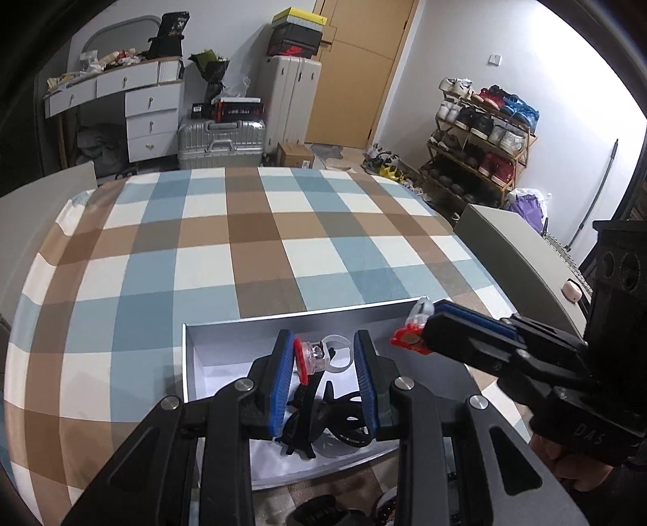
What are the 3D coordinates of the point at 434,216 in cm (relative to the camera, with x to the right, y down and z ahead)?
(22.8, -12.4, 46.7)

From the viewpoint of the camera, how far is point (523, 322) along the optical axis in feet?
0.400

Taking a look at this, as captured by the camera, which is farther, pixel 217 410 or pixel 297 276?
pixel 297 276

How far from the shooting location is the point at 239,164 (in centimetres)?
119.7

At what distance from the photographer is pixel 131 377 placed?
14.3 centimetres

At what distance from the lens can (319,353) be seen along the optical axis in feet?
0.388

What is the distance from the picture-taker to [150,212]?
0.282m

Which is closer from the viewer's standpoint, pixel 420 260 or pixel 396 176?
pixel 420 260

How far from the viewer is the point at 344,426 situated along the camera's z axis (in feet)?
0.468

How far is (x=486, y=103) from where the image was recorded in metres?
0.923

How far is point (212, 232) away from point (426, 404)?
0.948 feet

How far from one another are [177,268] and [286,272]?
0.390 feet

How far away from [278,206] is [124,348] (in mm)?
278

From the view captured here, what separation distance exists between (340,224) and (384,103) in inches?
89.29

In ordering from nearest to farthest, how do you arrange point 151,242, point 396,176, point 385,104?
point 151,242 → point 396,176 → point 385,104

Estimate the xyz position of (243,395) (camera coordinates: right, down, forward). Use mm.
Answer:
(-26, 38, 71)

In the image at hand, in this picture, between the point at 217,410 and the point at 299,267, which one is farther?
the point at 299,267

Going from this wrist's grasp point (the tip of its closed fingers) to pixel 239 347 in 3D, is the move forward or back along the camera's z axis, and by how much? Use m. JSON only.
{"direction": "forward", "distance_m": 0.029}

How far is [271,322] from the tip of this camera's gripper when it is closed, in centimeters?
3.8

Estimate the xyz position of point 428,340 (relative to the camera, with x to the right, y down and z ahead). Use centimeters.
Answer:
(4.8, 3.0, 10.5)

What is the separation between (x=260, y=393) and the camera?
0.241 ft

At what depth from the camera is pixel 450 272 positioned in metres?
0.340

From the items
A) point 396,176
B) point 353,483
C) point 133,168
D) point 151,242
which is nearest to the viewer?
point 353,483

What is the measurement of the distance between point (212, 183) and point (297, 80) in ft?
4.086

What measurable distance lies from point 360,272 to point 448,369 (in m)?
0.157

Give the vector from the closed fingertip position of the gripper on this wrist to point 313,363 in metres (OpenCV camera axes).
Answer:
(-0.005, 0.006, -0.018)

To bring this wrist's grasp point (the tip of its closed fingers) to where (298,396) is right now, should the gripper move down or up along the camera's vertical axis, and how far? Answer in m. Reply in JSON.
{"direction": "down", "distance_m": 0.050}
